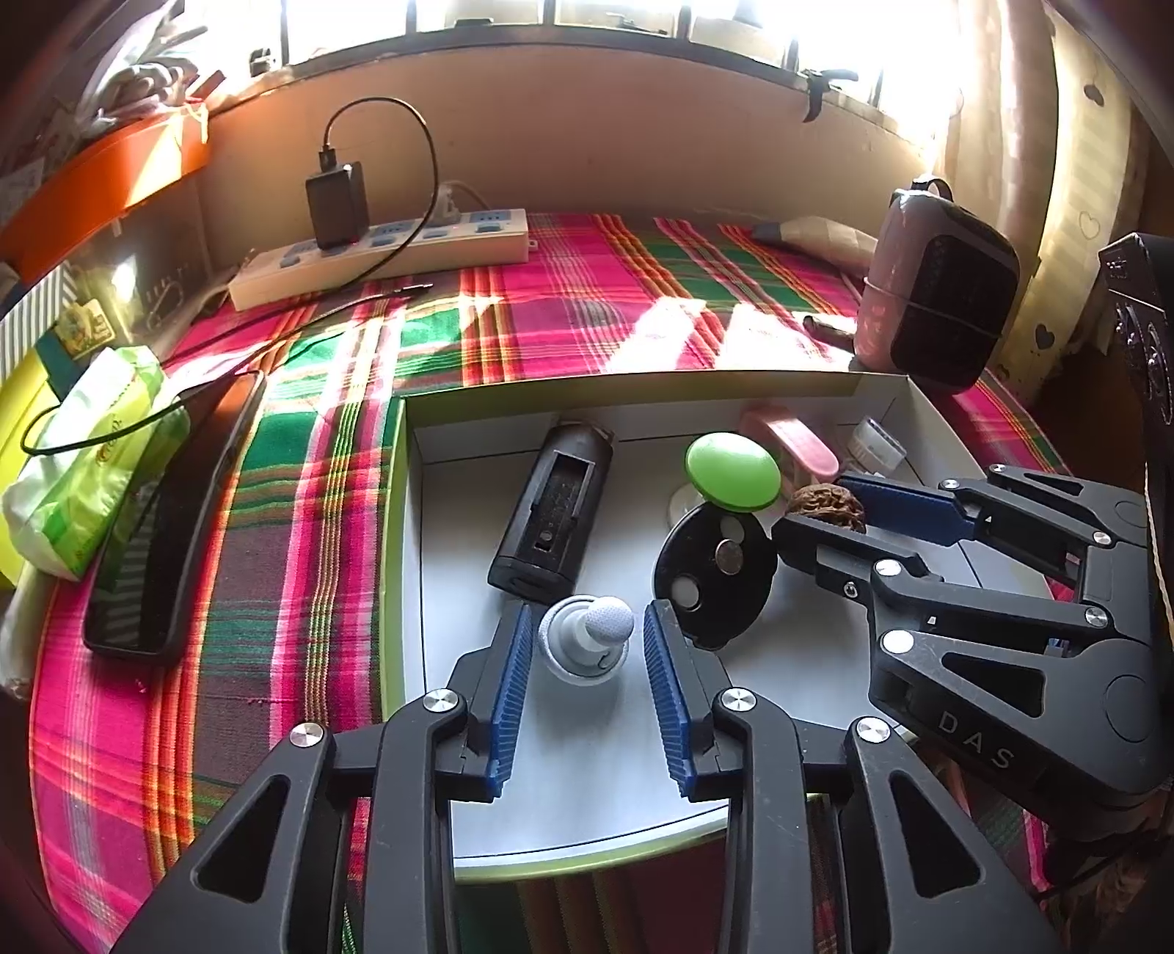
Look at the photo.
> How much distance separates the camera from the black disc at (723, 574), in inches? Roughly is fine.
I'd say 5 in.
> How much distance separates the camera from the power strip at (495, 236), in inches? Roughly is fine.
I'd say 11 in.
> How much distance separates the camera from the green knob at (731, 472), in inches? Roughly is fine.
I'd say 6 in.
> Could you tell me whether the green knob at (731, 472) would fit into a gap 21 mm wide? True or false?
False.
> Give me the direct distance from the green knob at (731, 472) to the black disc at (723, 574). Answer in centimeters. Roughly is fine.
My estimate is 3 cm.
